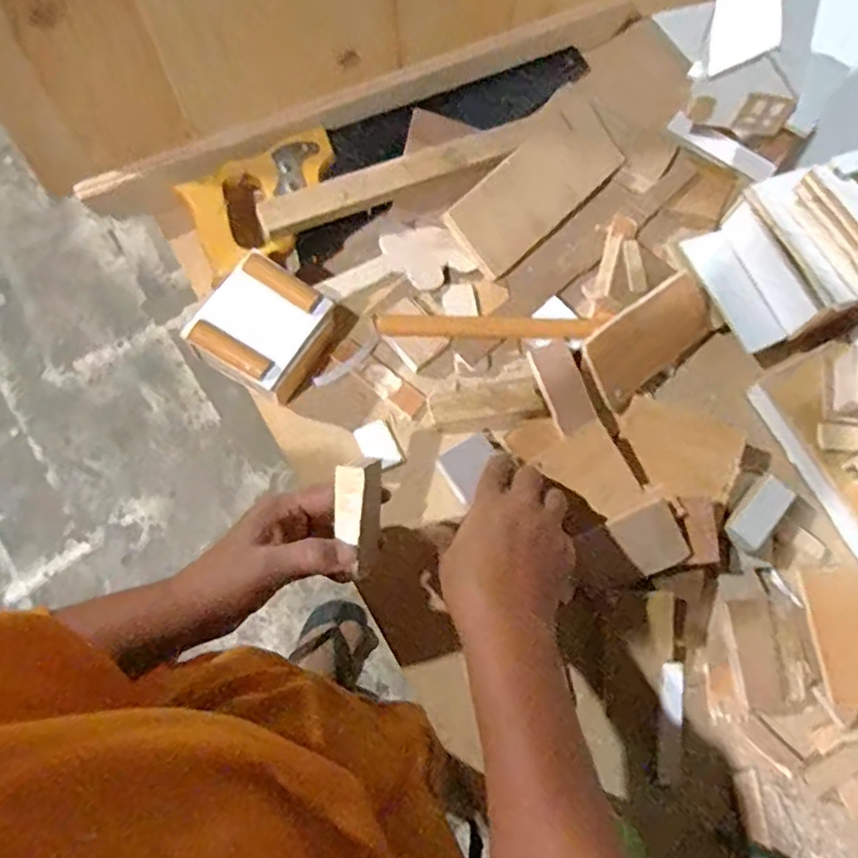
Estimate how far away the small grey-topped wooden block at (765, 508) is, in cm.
49.8
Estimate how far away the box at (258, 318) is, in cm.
51.8
